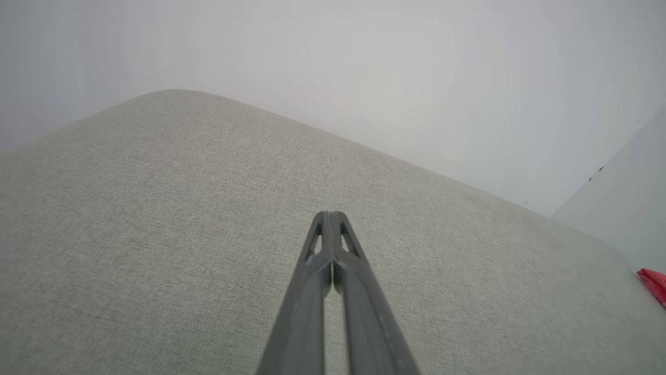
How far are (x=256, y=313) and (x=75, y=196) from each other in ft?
0.59

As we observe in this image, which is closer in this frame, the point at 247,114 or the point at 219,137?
the point at 219,137

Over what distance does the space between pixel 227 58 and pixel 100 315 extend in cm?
54.4

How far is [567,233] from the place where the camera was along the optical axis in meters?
0.47

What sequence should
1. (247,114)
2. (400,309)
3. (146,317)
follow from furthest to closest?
(247,114) → (400,309) → (146,317)

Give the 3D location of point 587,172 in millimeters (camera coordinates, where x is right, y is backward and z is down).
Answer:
(692, -673, -16)

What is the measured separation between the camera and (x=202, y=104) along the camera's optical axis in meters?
0.42

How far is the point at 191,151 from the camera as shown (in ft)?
0.96

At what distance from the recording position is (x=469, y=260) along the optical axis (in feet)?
0.94

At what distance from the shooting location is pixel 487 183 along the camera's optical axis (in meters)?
0.70

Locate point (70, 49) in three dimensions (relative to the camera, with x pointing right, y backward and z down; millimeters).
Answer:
(-603, -557, -297)

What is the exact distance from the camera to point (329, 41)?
0.53 meters

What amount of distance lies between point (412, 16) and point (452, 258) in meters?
0.47

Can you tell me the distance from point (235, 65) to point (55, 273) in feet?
1.69

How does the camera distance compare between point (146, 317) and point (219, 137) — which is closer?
point (146, 317)

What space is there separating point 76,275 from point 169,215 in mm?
70

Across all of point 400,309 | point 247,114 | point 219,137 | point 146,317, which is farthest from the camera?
point 247,114

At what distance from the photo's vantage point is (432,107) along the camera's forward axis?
0.60 meters

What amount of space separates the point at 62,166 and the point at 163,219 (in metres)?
0.12

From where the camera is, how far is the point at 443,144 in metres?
0.65

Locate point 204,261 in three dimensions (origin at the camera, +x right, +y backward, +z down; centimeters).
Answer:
(-9.7, -19.3, 6.3)

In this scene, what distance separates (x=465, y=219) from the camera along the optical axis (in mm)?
353

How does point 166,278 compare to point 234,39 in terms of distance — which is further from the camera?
point 234,39
